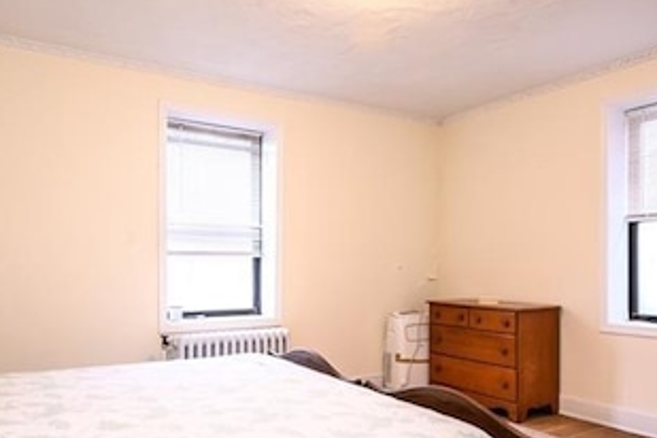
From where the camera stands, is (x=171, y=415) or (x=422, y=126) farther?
(x=422, y=126)

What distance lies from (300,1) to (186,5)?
0.60 m

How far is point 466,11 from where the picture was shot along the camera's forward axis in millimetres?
3080

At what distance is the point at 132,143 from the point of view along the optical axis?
3.83 meters

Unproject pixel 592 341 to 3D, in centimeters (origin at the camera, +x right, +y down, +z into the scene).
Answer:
(187, 87, 384)

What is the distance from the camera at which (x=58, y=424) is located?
5.80ft

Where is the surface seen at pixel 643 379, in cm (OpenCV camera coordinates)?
(206, 106, 353)

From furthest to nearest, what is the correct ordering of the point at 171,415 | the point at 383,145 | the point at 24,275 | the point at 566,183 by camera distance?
the point at 383,145
the point at 566,183
the point at 24,275
the point at 171,415

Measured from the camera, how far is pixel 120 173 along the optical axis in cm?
377

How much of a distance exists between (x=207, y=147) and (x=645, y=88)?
3.03 m

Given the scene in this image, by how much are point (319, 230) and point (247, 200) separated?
2.02ft

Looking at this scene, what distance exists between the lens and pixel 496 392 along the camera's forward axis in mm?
3944

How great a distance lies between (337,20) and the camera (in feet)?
10.5

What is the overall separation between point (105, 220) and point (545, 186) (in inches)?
124

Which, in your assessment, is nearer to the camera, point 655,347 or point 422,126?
point 655,347

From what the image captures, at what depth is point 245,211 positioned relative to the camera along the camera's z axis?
4392 millimetres

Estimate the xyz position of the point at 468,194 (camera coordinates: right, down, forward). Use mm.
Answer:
(1233, -194, 4900)

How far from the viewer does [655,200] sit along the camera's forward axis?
372cm

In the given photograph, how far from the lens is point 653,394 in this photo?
3.46 m

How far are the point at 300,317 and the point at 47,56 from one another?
245 centimetres

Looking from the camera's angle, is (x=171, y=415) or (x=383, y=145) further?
(x=383, y=145)

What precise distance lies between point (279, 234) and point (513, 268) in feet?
6.17

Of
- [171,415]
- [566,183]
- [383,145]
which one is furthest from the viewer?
[383,145]
